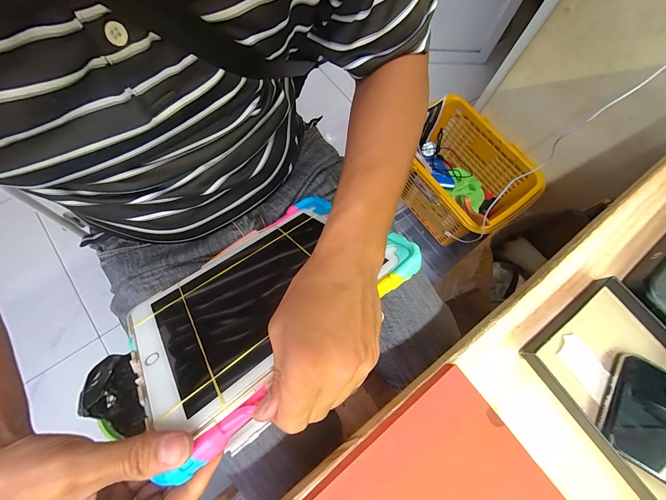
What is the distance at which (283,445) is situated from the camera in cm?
28.7

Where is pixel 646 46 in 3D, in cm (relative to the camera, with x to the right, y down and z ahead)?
(49.5, -32.2, 44.5)

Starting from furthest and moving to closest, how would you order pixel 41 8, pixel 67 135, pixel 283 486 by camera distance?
pixel 283 486 → pixel 67 135 → pixel 41 8

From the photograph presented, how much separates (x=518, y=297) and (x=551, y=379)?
59 millimetres

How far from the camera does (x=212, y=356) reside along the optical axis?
1.250ft

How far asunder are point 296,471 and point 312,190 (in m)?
0.323

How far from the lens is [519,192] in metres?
0.727

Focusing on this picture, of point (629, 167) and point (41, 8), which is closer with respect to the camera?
point (41, 8)

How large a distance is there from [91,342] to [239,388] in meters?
0.898

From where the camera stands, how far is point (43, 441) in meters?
0.161

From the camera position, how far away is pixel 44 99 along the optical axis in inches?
6.52

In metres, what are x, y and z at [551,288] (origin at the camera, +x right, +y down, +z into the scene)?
(0.175, 0.030, 0.226)

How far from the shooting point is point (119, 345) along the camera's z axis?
84.4cm

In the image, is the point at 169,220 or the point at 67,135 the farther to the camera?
the point at 169,220

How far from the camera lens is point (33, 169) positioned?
0.186 metres

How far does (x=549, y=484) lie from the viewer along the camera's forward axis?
0.176 metres

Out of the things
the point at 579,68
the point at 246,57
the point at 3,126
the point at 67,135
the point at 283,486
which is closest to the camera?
the point at 3,126

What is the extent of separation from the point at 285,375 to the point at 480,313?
492 millimetres

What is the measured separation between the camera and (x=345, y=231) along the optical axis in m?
0.209

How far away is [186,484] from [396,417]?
0.464ft

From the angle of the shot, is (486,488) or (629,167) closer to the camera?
(486,488)

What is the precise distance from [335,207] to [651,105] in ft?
2.025

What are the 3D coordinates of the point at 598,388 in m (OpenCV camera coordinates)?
(0.189, 0.098, 0.200)
